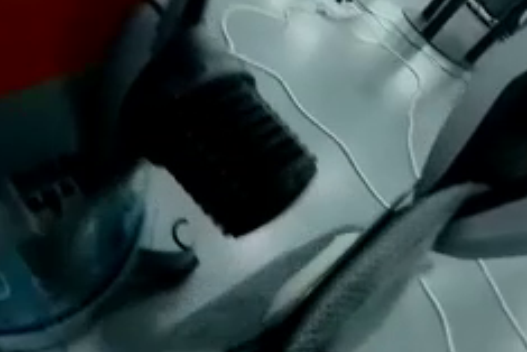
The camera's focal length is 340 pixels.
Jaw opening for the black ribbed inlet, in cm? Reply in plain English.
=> It measures about 5.8 centimeters.
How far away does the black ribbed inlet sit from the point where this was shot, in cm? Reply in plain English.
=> I'd say 11.9 centimeters.
